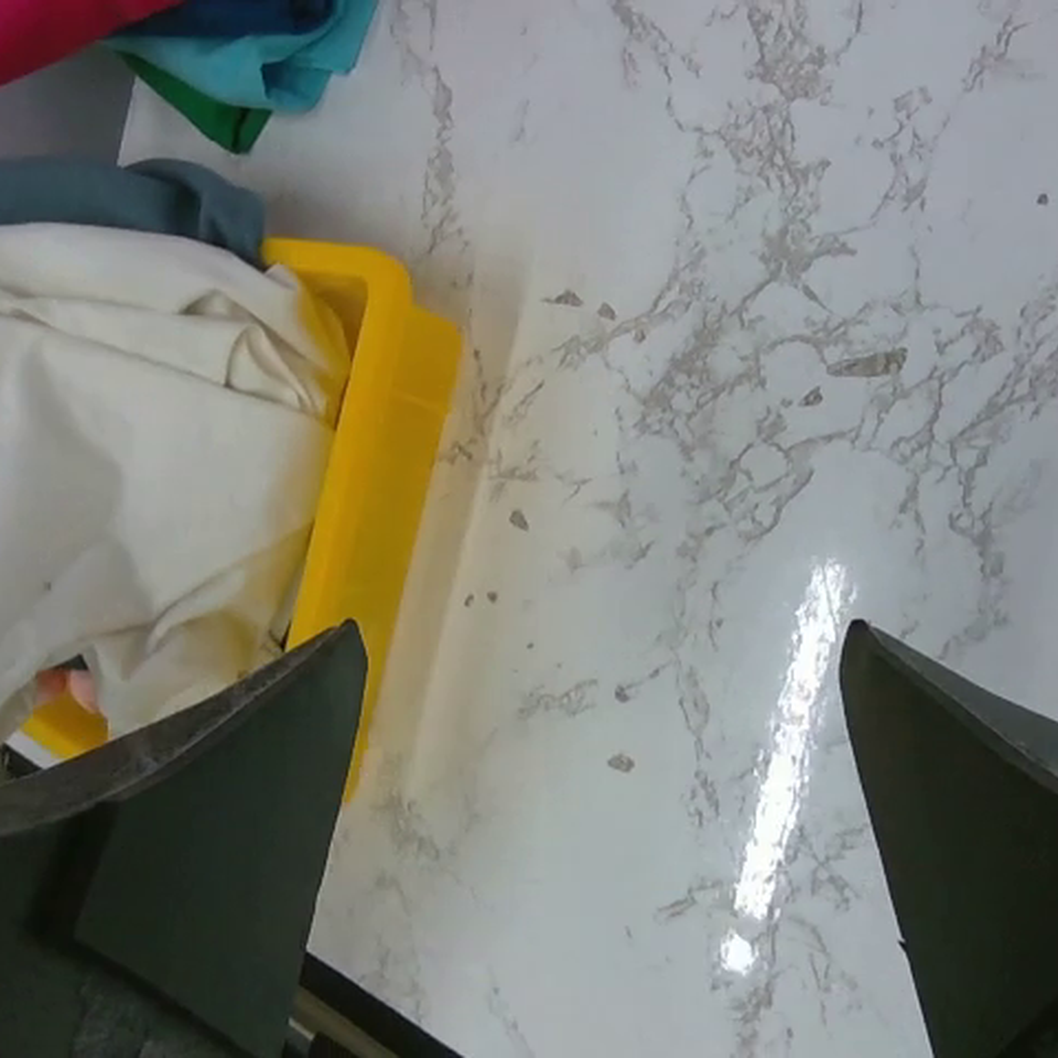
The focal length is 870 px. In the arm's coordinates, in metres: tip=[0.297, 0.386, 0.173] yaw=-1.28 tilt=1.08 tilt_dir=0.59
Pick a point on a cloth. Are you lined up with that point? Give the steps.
Cloth: at (126, 391)
Going straight down, the gripper lands at: (840, 648)
Error right in the picture ~ -0.253 m
Error up in the picture ~ 0.104 m
Picture right, in the arm's axes = (cos(yaw), sin(yaw)) = (cos(-1.28), sin(-1.28)) = (0.287, -0.958)
Picture up, in the arm's axes = (-sin(yaw), cos(yaw)) = (0.958, 0.287)
Move = error right * picture right + error up * picture up = -0.253 * (0.287, -0.958) + 0.104 * (0.958, 0.287) = (0.027, 0.272) m
New position = tip + move = (0.297, 0.386) + (0.027, 0.272) = (0.324, 0.658) m
Distance to move = sqrt(0.027**2 + 0.272**2) = 0.273 m
Lined up (within 0.02 m)? 0.273 >= 0.02, so no
